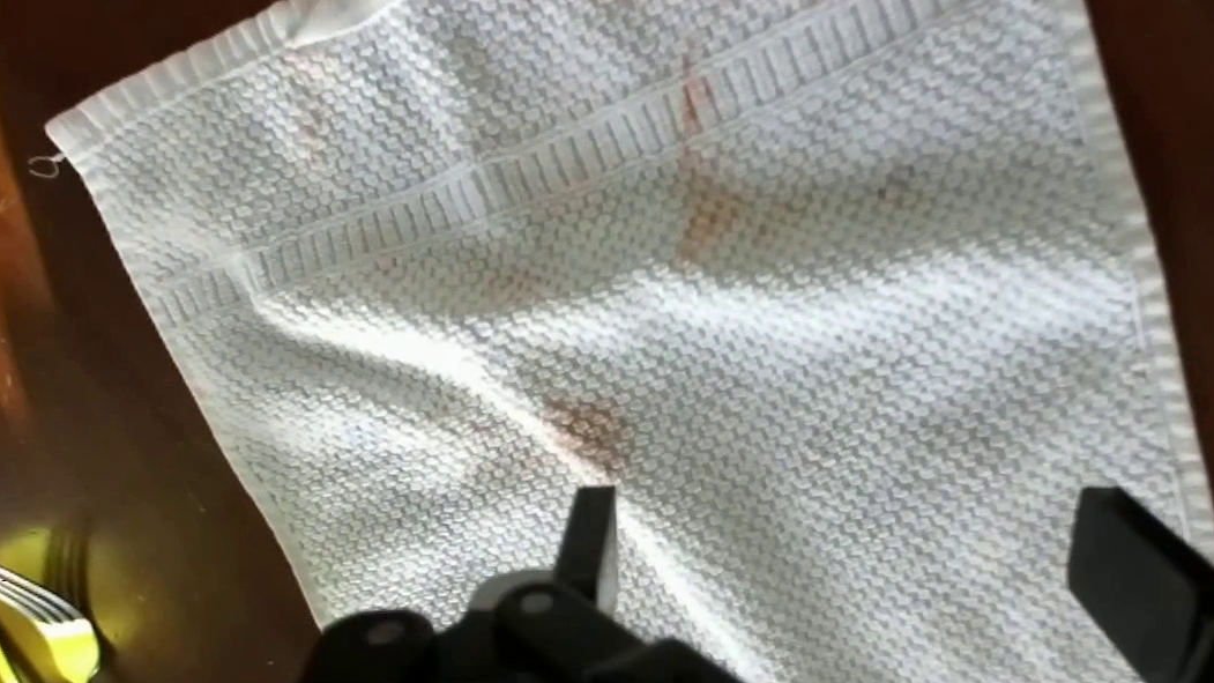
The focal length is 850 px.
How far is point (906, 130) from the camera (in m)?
0.211
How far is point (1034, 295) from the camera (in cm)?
21.4
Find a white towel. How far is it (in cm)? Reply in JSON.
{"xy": [685, 250], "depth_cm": 23.1}
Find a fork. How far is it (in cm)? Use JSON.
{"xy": [68, 633], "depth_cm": 35.1}
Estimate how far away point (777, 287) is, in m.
0.228
